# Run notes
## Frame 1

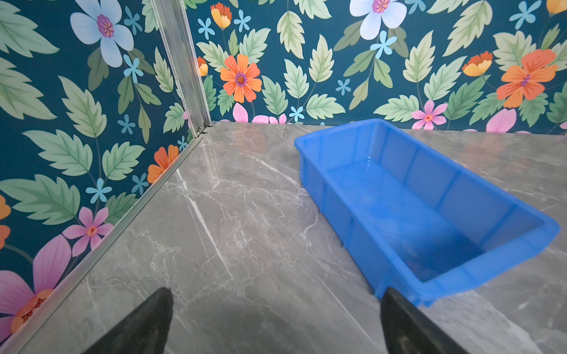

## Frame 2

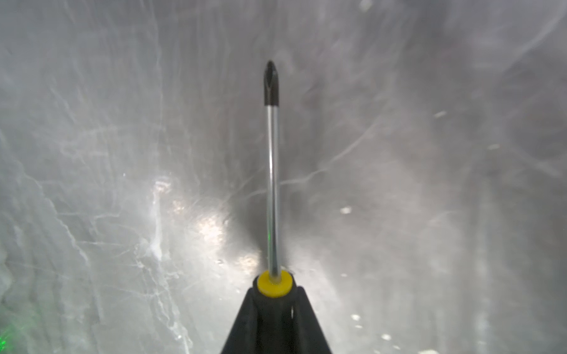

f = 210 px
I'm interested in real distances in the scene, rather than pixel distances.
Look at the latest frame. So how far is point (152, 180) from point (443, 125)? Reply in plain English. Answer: Straight line: 6.5 in.
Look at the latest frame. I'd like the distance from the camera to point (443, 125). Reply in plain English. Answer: That's 4.8 in.
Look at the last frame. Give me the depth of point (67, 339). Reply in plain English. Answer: Maybe 4.9 in.
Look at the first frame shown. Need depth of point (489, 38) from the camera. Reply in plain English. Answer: Somewhere near 13.7 in.
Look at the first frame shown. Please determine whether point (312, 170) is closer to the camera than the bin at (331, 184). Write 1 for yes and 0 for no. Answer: 0
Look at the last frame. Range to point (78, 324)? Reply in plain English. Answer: Somewhere near 4.9 in.
